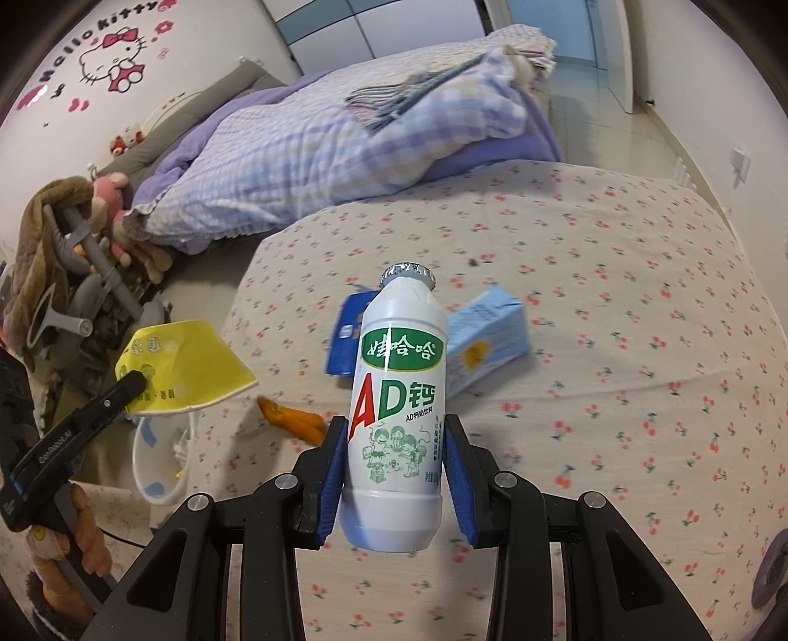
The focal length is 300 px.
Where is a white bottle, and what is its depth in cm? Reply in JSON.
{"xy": [392, 504], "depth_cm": 8.8}
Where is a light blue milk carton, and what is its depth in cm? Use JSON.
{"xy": [488, 335], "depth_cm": 19.9}
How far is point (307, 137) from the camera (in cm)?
44.0
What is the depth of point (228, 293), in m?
1.01
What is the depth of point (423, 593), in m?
0.17
